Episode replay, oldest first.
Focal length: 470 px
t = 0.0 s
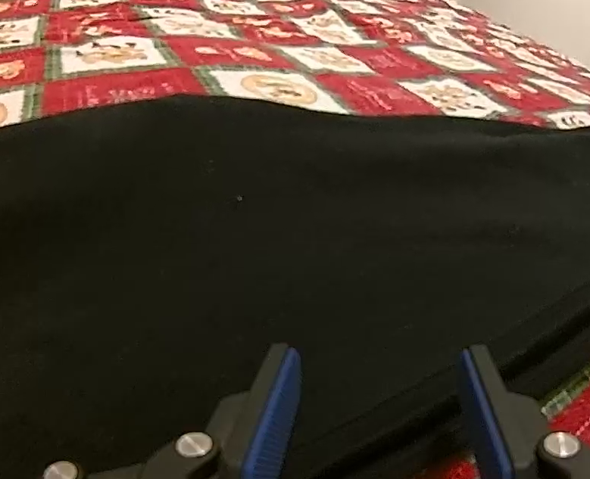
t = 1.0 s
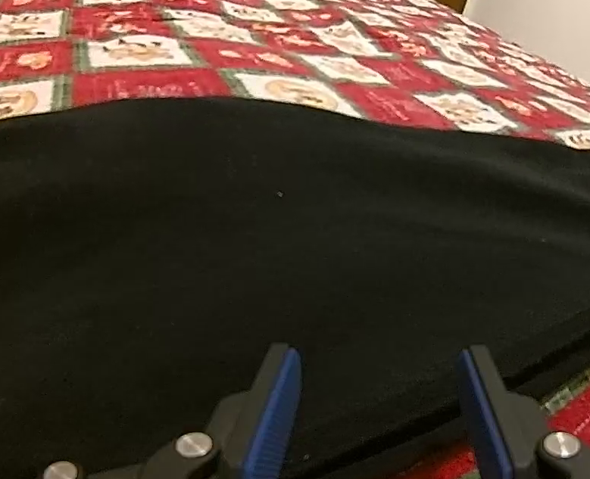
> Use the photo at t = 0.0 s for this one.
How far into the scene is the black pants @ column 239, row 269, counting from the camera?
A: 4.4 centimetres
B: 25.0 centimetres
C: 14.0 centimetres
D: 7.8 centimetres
C
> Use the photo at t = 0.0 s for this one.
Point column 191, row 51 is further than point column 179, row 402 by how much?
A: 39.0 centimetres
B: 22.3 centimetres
B
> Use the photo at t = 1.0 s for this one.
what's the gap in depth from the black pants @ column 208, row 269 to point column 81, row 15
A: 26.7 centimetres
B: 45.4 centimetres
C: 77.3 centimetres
A
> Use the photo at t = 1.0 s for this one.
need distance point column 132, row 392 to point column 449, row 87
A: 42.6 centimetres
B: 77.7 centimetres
A
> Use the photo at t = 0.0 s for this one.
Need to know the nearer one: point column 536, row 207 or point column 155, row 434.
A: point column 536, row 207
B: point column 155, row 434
B
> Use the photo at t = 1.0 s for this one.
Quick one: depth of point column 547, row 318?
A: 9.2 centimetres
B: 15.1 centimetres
B
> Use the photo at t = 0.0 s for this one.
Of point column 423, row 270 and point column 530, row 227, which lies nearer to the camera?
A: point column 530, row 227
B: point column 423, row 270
B
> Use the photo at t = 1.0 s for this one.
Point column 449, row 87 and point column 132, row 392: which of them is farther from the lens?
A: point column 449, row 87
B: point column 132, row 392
A
